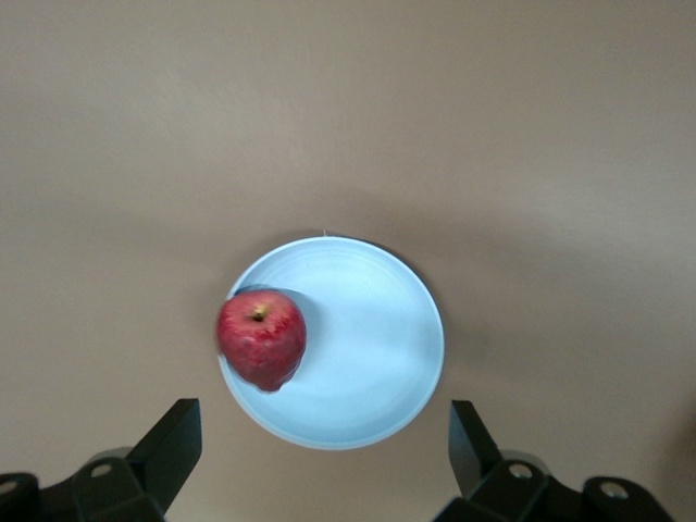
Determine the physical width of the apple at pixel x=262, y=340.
7.7 cm
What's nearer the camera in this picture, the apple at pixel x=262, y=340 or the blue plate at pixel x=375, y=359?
the apple
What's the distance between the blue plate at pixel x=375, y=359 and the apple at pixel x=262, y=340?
11.6 cm
